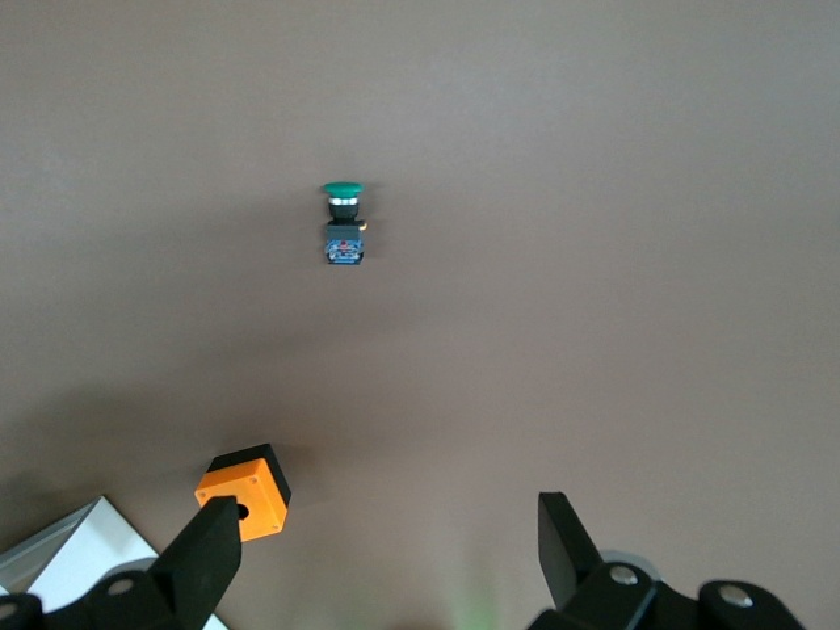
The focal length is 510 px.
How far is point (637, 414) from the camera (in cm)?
61.8
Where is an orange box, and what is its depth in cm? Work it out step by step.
Pixel: (246, 494)
Edges: (231, 452), (255, 538)
Size in pixels = √((255 - 231)² + (538 - 452)²) = 89 px
True size ≈ 10.0 cm
Distance = focal length × true size / size in pixels = 510 × 10.0 / 89 = 57.3 cm
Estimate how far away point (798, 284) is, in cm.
57.8
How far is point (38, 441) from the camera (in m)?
0.578
